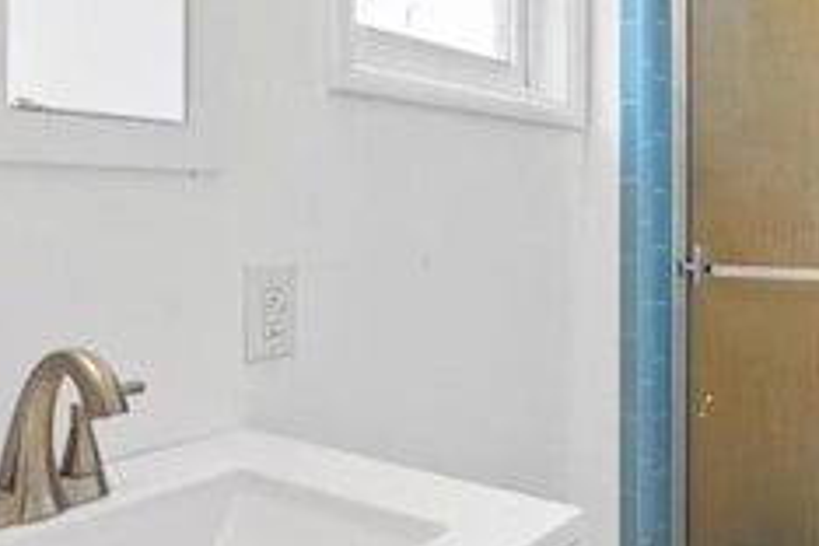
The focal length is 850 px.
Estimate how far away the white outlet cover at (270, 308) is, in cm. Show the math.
Edges: (268, 262), (268, 362)
Physical size ≈ 13.4 cm
Size in the image = 362 - 262 = 100 px
Depth = focal length × physical size / size in the image = 850 × 13.4 / 100 = 113.9 cm
